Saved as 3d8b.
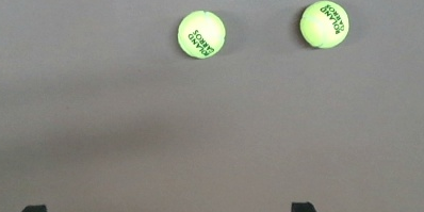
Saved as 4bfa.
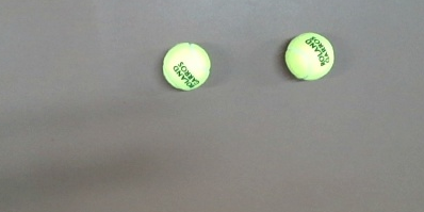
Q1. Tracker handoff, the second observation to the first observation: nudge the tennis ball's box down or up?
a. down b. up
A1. b

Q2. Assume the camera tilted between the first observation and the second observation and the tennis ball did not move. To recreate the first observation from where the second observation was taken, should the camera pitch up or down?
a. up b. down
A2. b

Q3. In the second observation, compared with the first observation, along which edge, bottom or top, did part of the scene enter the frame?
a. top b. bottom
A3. a

